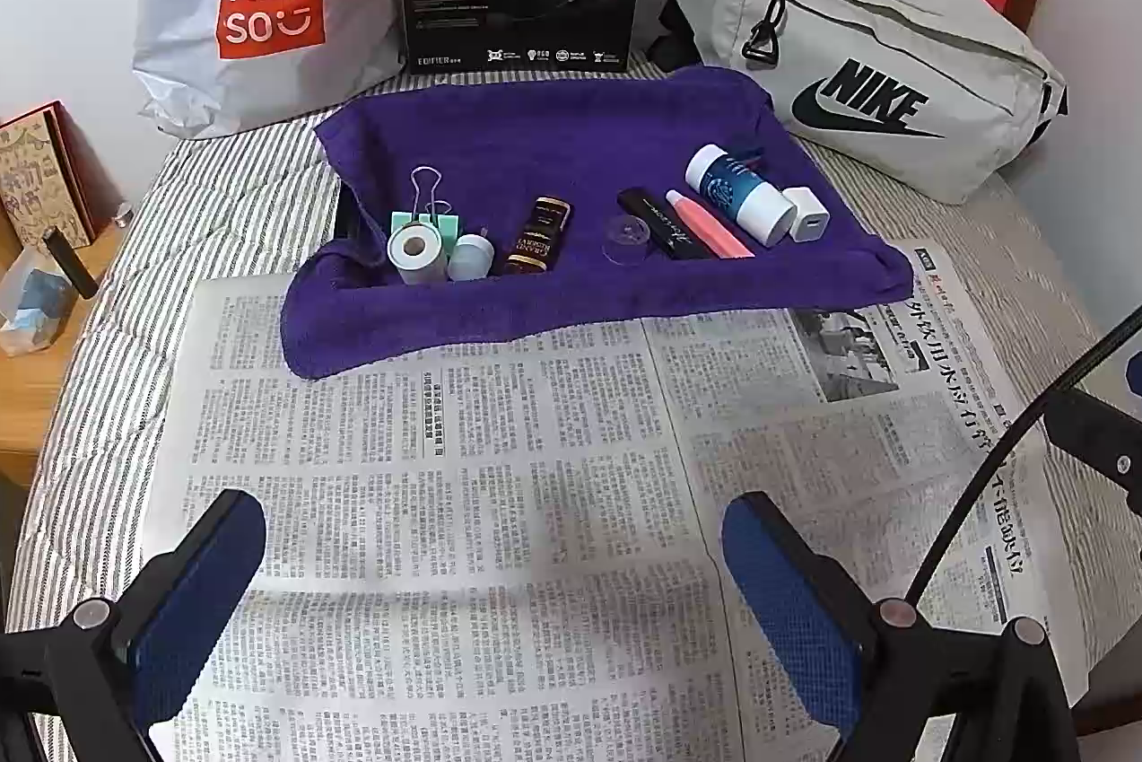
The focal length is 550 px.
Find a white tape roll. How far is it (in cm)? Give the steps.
Position in the image: (414, 247)
Edge pixels: (388, 257), (443, 250)
Apparent size = sqrt((443 - 388)**2 + (257 - 250)**2) = 55 px
True size ~ 3.0 cm
Depth = focal length * true size / apparent size = 550 * 3.0 / 55 = 30.0 cm
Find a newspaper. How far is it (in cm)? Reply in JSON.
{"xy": [490, 656], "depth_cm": 19.4}
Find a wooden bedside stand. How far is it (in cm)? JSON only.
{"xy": [21, 401], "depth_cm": 46.5}
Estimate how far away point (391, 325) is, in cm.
27.8
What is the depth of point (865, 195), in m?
0.379
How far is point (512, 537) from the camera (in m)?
0.229
